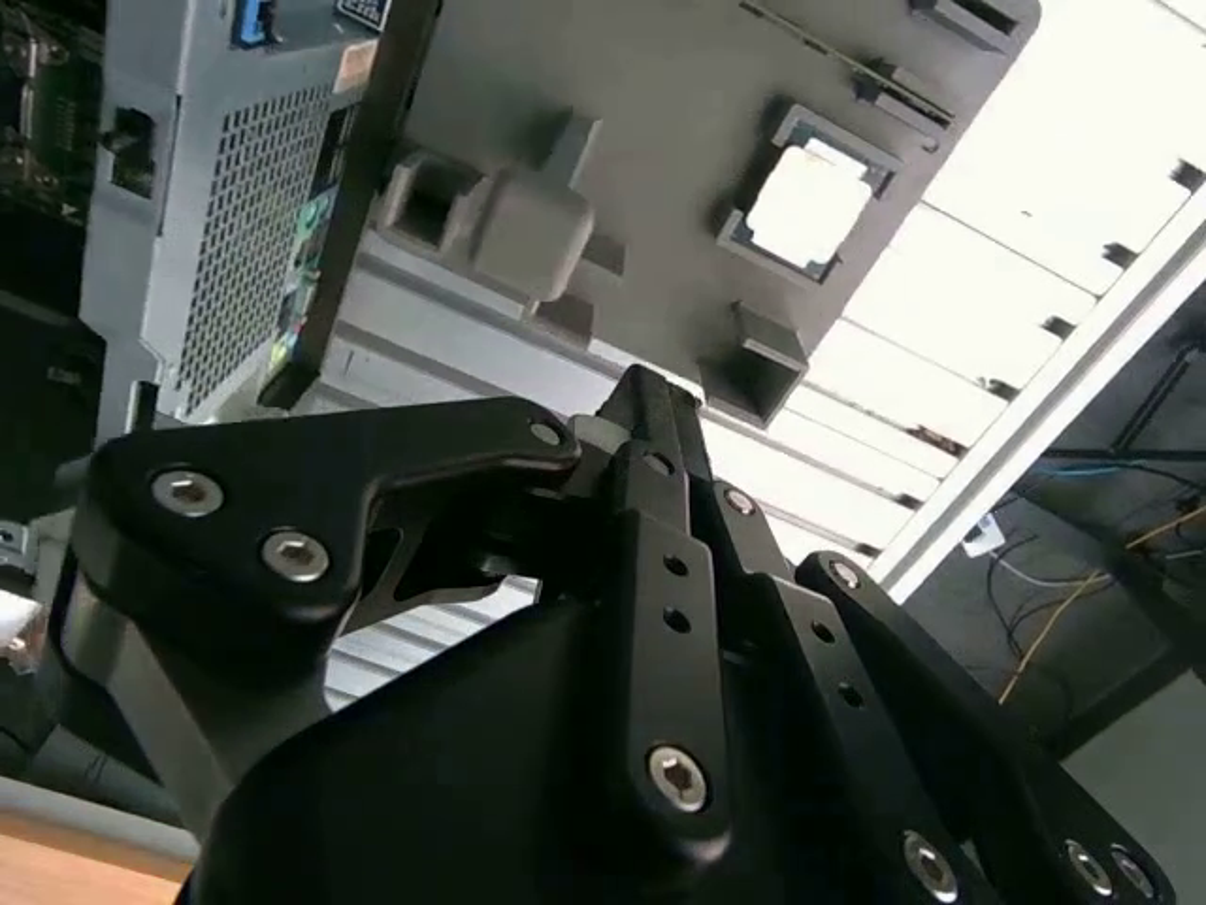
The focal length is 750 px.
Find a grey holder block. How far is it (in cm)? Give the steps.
Pixel: (750, 381)
Edges: (727, 414), (779, 322)
Size in pixels = √((779 - 727)² + (414 - 322)²) = 106 px
Real size ≈ 5.1 cm
Distance from the camera = focal length × real size / size in pixels = 750 × 5.1 / 106 = 36.1 cm
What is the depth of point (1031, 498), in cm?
137.6
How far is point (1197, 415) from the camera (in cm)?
127.4
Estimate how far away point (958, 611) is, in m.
1.564
